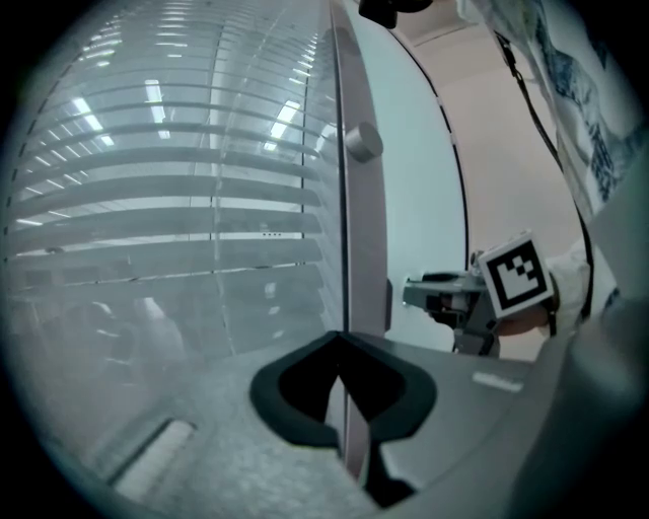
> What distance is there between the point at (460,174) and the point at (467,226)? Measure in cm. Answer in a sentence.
The actual distance between the point at (460,174) and the point at (467,226) is close to 27.5cm.
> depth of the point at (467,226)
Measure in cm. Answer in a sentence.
The point at (467,226) appears at a camera distance of 59.8cm.
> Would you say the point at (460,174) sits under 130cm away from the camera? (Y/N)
Y
